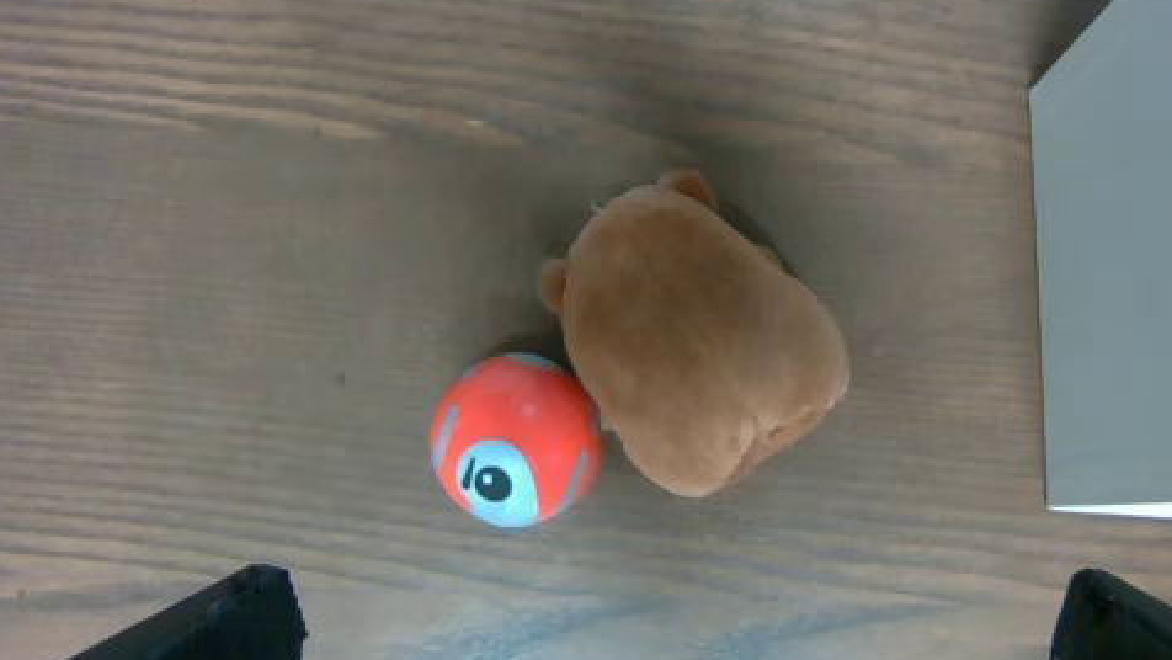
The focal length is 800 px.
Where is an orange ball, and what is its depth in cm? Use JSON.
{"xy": [515, 427], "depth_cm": 25.6}
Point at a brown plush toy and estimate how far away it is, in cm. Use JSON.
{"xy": [705, 350], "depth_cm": 23.6}
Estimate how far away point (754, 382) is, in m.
0.24
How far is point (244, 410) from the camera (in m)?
0.31
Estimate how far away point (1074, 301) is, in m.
0.31
